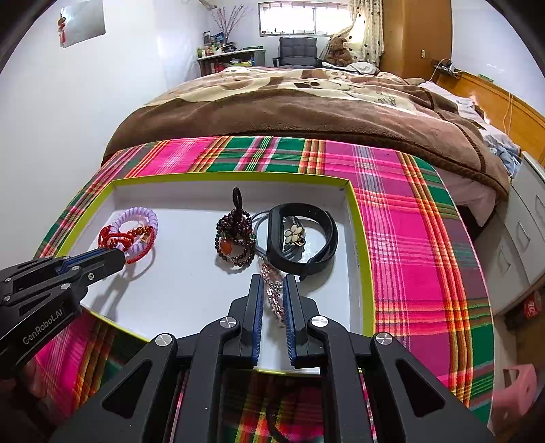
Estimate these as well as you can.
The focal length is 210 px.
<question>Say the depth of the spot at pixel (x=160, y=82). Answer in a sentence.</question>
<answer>The distance between the lens and the spot at pixel (x=160, y=82) is 143.3 centimeters.</answer>
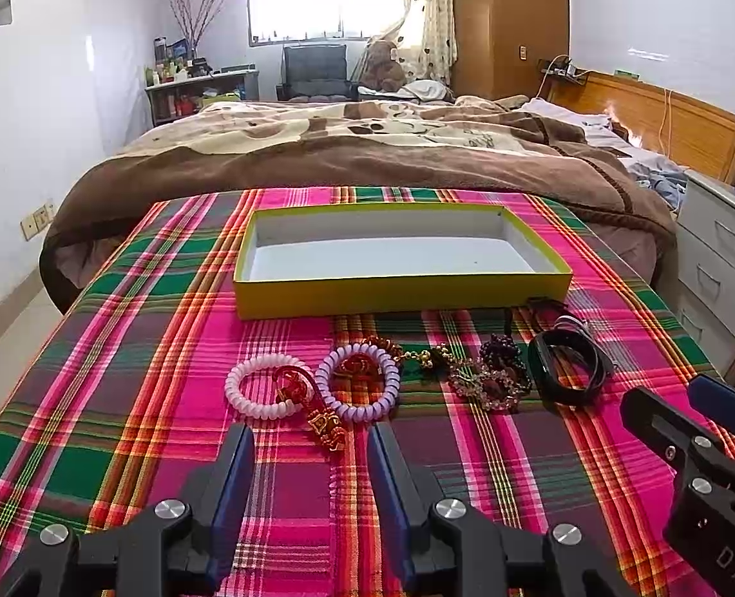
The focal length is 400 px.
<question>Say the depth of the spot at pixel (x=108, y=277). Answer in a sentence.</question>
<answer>The distance between the lens and the spot at pixel (x=108, y=277) is 33.3 centimeters.</answer>
